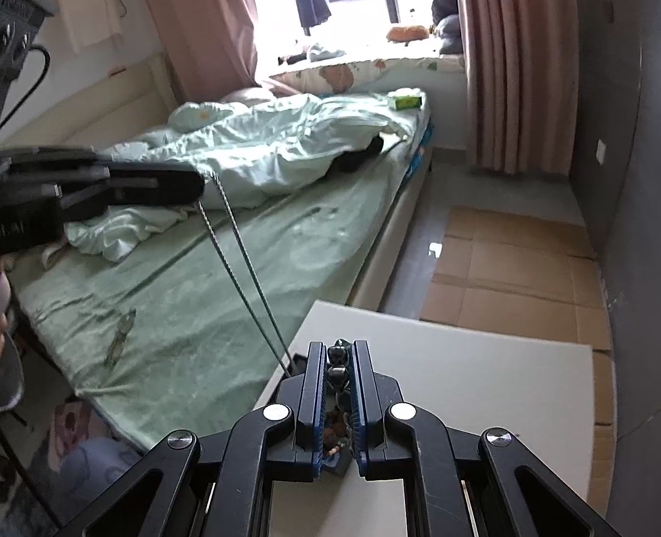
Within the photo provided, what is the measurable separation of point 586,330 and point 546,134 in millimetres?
1018

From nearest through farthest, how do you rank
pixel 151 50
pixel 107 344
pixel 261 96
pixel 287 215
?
pixel 107 344 → pixel 287 215 → pixel 261 96 → pixel 151 50

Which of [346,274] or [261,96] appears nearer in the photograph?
[346,274]

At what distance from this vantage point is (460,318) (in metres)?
0.925

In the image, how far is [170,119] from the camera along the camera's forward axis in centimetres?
141.0

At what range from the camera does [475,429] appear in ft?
0.984

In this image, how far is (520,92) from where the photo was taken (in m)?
1.106

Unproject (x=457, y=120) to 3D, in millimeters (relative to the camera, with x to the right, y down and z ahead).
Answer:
(690, -809, 1473)

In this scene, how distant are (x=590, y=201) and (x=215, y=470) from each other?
156.6 centimetres

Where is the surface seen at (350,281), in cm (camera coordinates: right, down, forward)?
(4.2, 2.8, 65.1)

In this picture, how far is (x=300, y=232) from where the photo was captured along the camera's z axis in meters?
0.661

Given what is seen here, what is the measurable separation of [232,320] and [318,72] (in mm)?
1664

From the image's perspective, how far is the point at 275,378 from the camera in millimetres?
409

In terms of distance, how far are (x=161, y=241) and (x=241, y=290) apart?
40.5 cm

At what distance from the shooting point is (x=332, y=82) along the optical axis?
5.255 ft

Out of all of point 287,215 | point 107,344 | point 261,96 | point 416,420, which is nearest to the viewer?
point 416,420

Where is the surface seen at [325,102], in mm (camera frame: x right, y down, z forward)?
(-20, -637, 1082)

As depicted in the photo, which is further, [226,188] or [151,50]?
[151,50]

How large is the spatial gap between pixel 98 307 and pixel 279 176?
579 millimetres

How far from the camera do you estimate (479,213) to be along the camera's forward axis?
129.3 centimetres

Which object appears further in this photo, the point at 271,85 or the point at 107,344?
the point at 271,85

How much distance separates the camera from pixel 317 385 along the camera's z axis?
0.094 meters

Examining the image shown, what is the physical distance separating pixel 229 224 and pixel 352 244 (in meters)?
0.322
